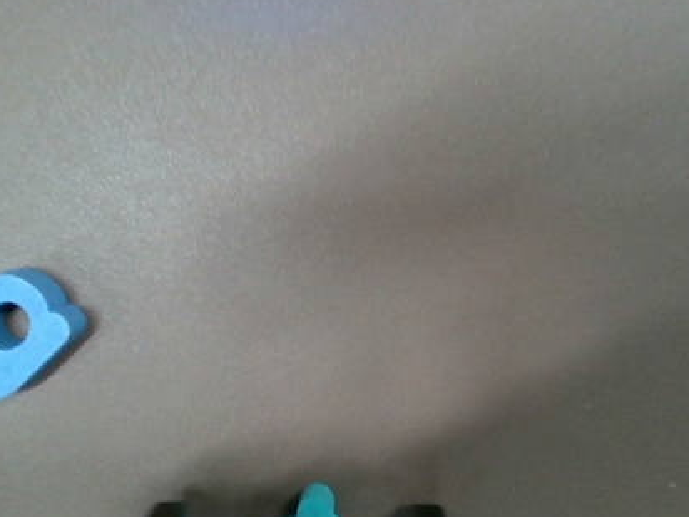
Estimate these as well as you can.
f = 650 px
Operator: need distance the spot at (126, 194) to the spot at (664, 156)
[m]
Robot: 0.121m
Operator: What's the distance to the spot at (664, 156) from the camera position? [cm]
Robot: 14.2cm
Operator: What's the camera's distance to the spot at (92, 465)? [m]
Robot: 0.159m
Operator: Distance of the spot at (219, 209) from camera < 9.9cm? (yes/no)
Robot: no
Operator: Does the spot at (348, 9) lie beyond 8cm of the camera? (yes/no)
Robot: yes
